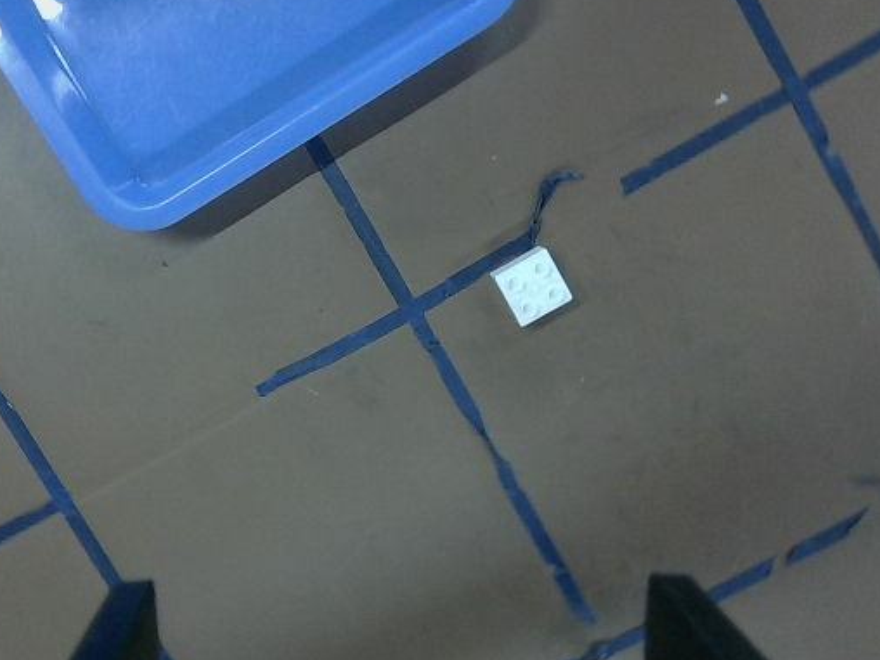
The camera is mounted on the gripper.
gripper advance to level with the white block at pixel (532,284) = 11 in
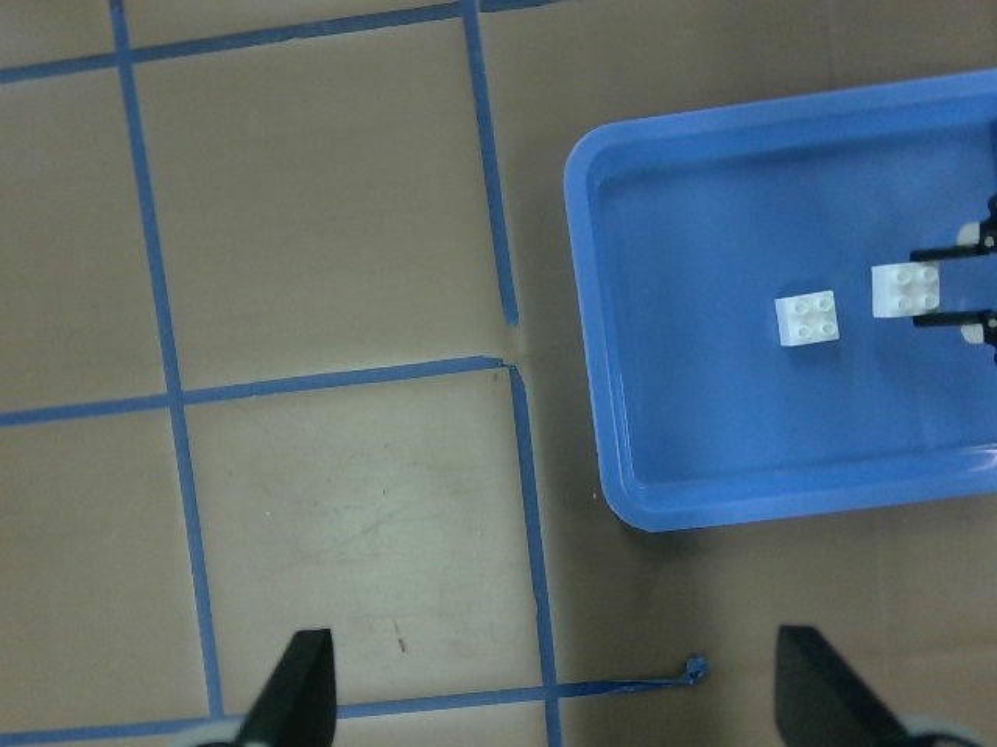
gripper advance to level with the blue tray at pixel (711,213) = 14 in
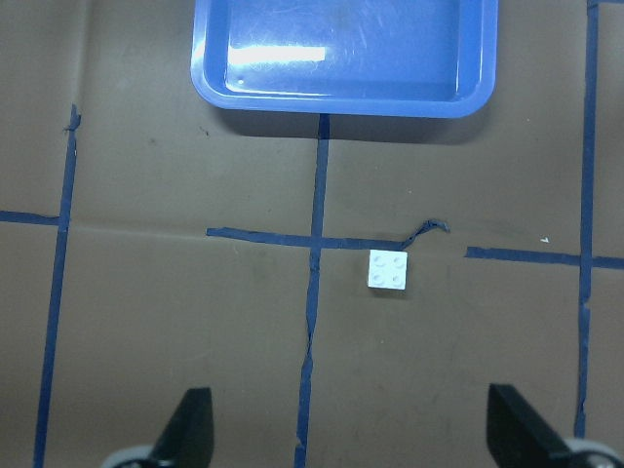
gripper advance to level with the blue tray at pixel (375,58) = 11 in
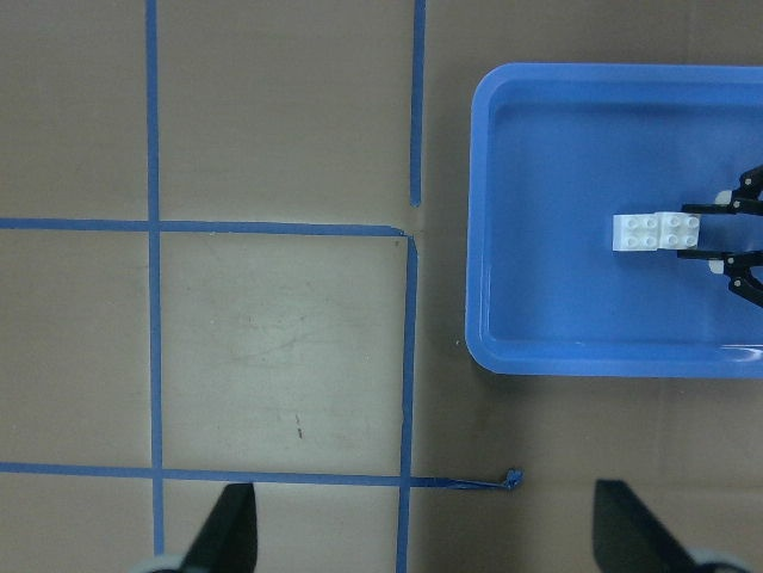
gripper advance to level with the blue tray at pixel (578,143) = 14 in
